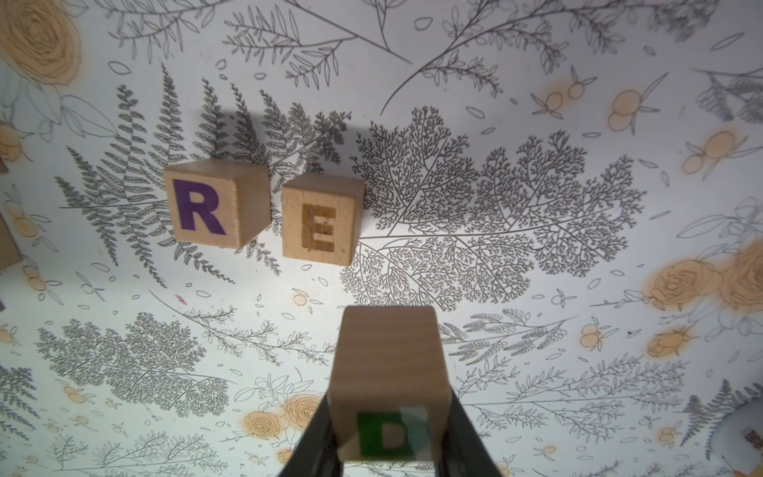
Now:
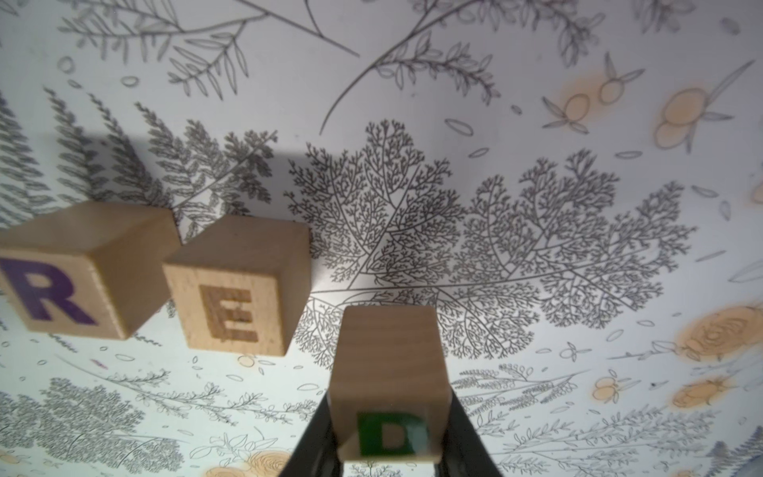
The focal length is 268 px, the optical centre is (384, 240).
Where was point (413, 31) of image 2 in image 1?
[447, 49]
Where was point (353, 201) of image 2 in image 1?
[399, 164]
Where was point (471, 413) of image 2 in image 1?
[479, 360]
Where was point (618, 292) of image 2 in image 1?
[593, 244]
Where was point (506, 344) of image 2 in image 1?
[508, 289]
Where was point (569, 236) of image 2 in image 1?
[553, 196]
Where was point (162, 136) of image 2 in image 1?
[273, 113]
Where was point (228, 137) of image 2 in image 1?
[318, 115]
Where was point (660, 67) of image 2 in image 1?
[607, 76]
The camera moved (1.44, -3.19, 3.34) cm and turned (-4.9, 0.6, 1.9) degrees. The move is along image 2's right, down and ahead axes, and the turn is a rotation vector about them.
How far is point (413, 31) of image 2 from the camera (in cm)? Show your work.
In image 1: (447, 49)
Lens distortion: small, but non-square pixels can throw off triangulation
Depth by eye ≈ 6.8 cm
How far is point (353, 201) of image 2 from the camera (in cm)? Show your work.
In image 1: (399, 164)
Lens distortion: small
With the camera's turn undone = (399, 164) rotated by (4.9, -0.6, -1.9) degrees = (394, 138)
Shift in y = 138 − 201 = -63 px
Pixels from centre = 138 − 240 = -102 px
Depth = (focal length × move down − pixels from centre × move ahead) / shift = (268 × (-3.19) − (-102) × 3.34) / (-63) = (-854.92 − (-340.68)) / (-63) = -514.24 / (-63) = 8.2 cm
